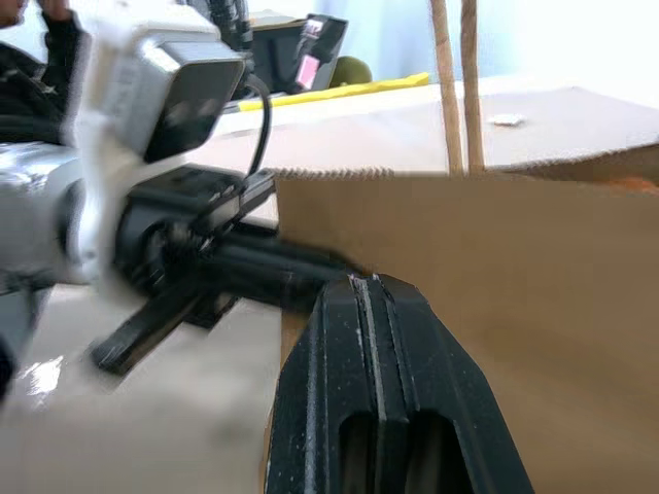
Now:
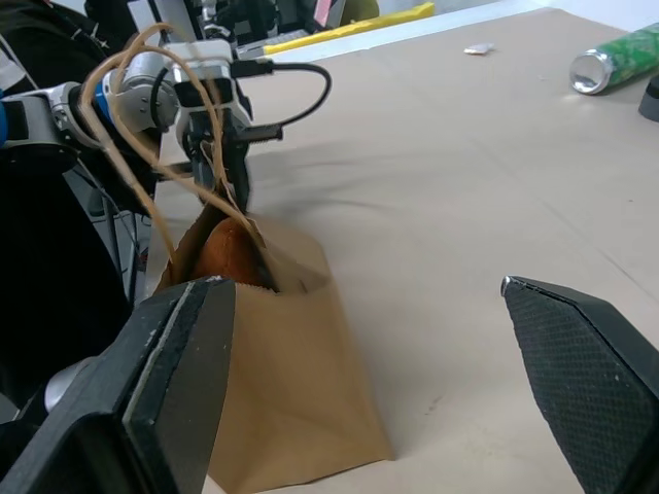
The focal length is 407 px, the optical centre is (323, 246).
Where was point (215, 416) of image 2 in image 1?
on the gripper
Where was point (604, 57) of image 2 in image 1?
out of view
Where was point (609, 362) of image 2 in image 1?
on the gripper
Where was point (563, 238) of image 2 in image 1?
out of view
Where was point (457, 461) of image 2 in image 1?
out of view
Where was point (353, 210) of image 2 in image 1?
hidden
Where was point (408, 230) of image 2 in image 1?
hidden
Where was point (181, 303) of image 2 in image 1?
on the gripper
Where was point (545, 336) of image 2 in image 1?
on the gripper
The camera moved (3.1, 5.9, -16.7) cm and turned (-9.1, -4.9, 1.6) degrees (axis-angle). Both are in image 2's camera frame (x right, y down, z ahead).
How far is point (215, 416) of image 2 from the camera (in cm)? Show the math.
Same point in image 1: it moves with the camera, so can't triangulate
Estimated depth ≈ 8.1 cm
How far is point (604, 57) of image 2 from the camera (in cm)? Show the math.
Same point in image 1: out of view, so can't triangulate
Estimated depth ≈ 48.3 cm
